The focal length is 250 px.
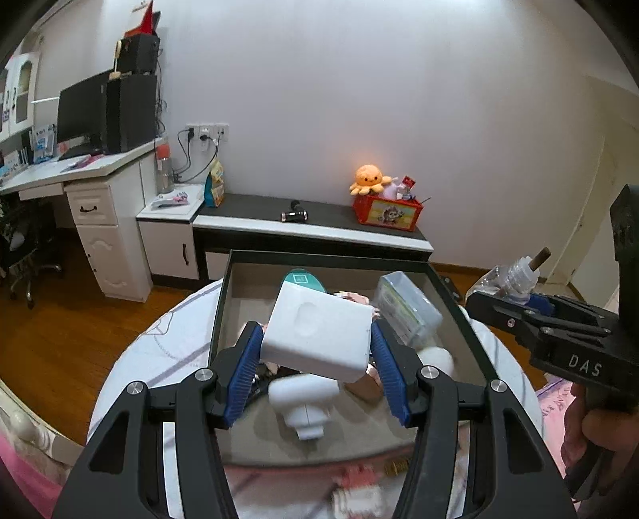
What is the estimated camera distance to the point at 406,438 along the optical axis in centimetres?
18.2

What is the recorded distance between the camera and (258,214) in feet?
3.741

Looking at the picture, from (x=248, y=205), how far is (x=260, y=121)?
448mm

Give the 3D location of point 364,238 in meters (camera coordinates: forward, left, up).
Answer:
(1.117, -0.234, 0.112)

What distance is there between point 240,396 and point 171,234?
113.6cm

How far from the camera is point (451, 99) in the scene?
1022mm

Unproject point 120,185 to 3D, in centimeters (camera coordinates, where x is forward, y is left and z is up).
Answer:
(75.2, 80.1, 32.2)

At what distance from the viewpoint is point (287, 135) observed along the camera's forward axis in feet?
3.750

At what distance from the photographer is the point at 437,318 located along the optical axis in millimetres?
240

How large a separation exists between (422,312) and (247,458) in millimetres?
225

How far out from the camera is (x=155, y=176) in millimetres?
1033

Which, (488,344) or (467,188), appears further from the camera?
(467,188)

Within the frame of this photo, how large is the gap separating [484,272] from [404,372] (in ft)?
7.544

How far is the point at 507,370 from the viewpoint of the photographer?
0.253 metres

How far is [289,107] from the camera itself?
105.3cm

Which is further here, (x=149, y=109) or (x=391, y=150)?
(x=391, y=150)

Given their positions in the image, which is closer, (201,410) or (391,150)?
(201,410)

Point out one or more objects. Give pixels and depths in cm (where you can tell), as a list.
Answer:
- pale bedsheet (160, 351): 21.6 cm
- clear plastic box (407, 311)
- white plastic block (320, 332): 10.8 cm
